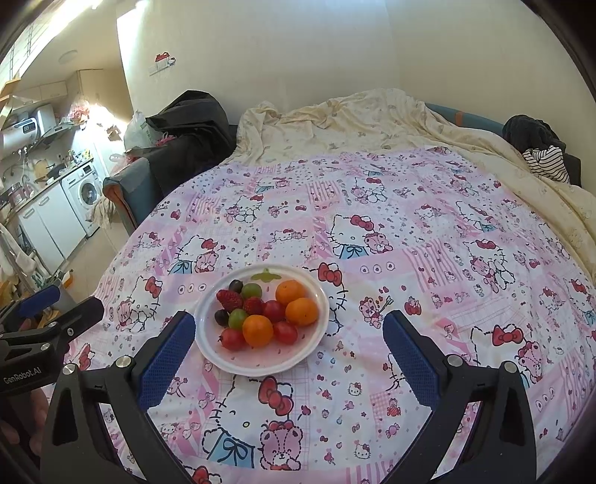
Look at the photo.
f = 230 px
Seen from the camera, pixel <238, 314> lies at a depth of 0.31 m.
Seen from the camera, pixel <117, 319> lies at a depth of 0.33 m.
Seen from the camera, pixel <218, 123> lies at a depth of 1.10 m.
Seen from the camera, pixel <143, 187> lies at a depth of 0.57 m.
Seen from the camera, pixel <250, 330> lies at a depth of 0.28 m.
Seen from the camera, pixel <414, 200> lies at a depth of 0.49 m.
